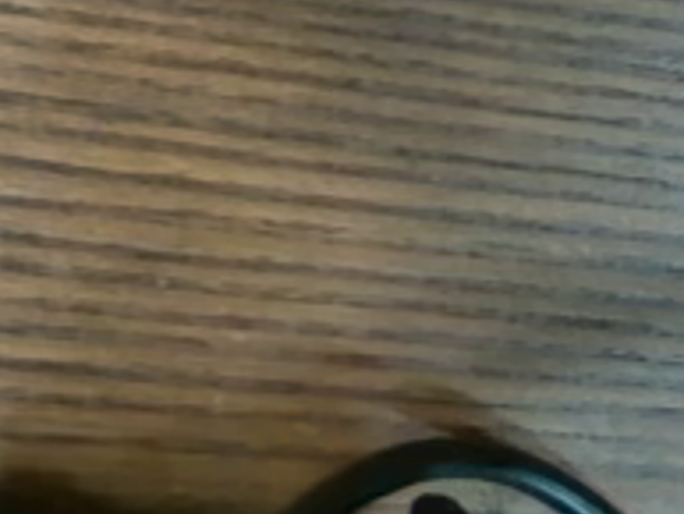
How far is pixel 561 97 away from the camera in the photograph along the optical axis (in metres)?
0.103

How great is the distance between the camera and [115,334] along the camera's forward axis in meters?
0.098

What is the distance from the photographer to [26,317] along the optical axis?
0.314 ft

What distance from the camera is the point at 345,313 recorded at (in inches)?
4.04

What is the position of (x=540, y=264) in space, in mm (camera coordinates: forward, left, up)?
(106, -17, 0)

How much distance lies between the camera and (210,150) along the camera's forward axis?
96mm

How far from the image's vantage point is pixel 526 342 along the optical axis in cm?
10.7

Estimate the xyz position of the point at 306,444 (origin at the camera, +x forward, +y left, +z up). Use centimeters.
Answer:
(10.5, 0.3, -1.6)

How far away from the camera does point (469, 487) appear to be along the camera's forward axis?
0.360 feet

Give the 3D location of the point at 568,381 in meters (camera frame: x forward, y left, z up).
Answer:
(0.109, -0.020, -0.011)

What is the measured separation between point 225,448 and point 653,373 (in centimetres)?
4.0

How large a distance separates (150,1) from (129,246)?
0.021 m

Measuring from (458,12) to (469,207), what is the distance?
0.056 ft

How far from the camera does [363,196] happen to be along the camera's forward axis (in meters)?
0.100

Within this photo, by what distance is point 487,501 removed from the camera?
11.0 cm

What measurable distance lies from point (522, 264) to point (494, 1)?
24 millimetres

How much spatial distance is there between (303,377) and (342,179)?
1.8 centimetres

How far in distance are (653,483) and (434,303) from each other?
29mm
